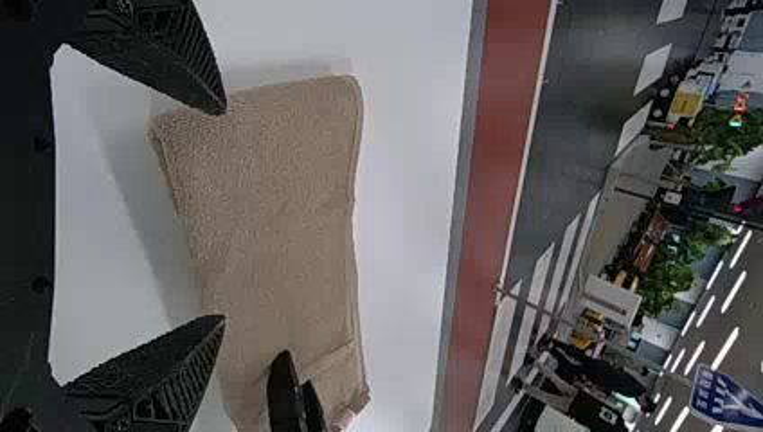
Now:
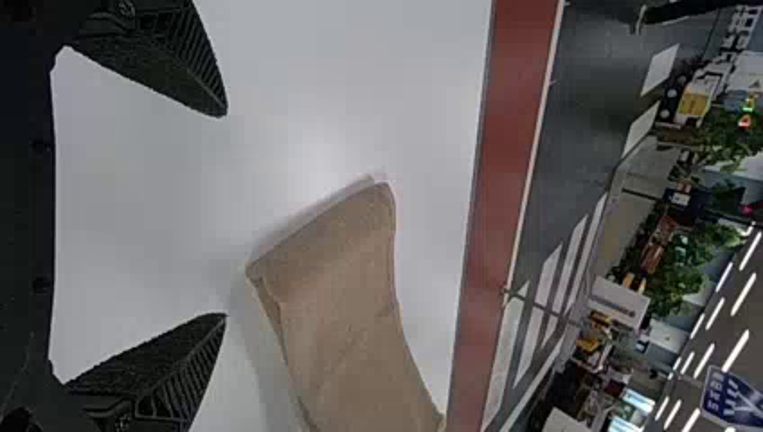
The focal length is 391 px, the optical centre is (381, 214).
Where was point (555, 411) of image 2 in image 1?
[547, 408]
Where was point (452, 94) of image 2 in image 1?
[432, 95]
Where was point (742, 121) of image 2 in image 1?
[733, 121]
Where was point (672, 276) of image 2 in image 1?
[663, 274]
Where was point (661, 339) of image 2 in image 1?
[653, 336]
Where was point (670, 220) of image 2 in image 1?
[662, 219]
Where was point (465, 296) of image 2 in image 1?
[457, 295]
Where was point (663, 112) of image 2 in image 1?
[655, 111]
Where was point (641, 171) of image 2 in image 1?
[634, 171]
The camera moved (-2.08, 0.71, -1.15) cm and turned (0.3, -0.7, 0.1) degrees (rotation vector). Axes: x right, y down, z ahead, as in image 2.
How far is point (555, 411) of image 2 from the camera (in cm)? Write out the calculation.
Match in image 1: (547, 408)
Lens distortion: small
Corrected for the turn = (547, 408) rotated by (-0.3, 0.7, -0.1) degrees = (553, 411)
Shift in x = 553 - 555 = -2 px, too small to triangulate
Estimated depth ≈ 740.2 cm
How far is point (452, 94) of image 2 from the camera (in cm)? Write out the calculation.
Match in image 1: (432, 95)
Lens distortion: small
Corrected for the turn = (432, 95) rotated by (-0.3, 0.7, -0.1) degrees = (437, 97)
Shift in x = 437 - 452 = -15 px
Pixels from centre = 437 - 381 = 56 px
Depth = (focal length * move right - pixels from centre * move ahead) / shift = (391 * (-2.08) - 56 * (-1.15)) / (-15) = (-813.28 - (-64.4)) / (-15) = -748.88 / (-15) = 49.9 cm
